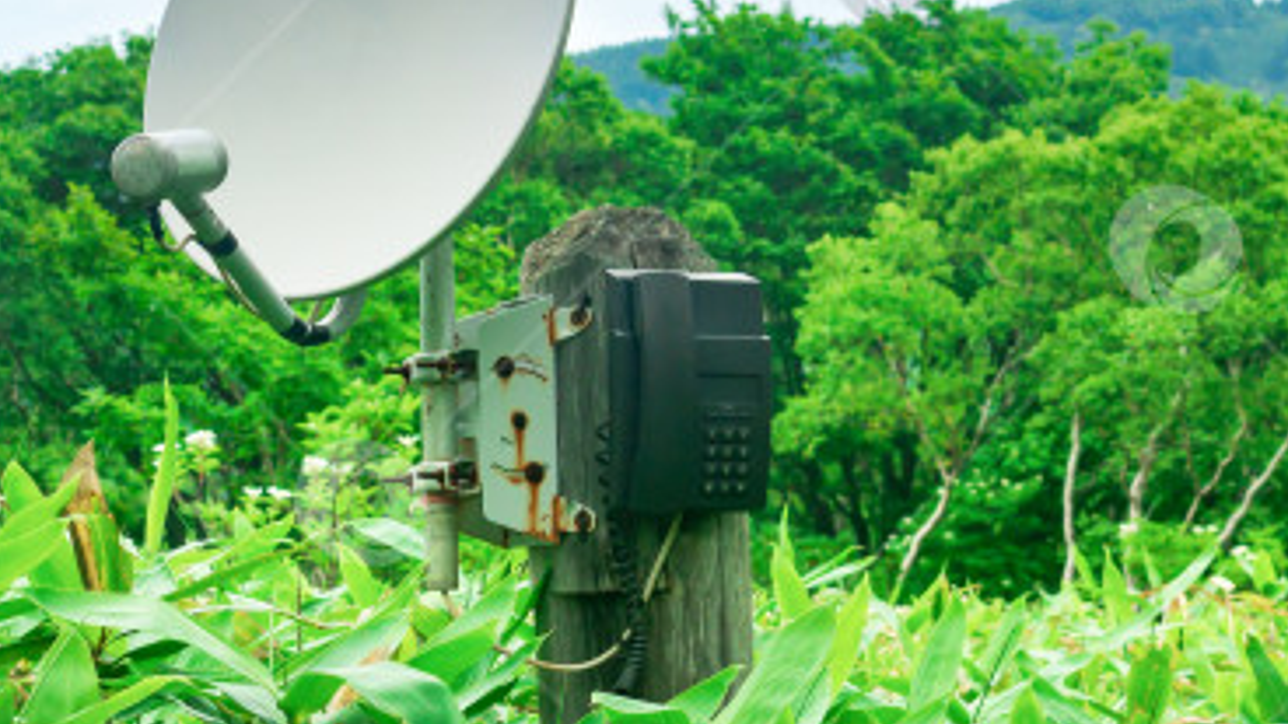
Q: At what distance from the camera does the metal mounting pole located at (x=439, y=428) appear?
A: 200.8cm
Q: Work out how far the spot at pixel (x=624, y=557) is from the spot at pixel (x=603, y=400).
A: 11.0cm
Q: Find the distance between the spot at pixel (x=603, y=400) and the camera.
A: 179.5cm
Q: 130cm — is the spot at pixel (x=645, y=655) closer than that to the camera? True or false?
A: False
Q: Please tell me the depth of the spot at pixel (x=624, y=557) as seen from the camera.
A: 180.7cm
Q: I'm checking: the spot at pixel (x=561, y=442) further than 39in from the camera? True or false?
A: True
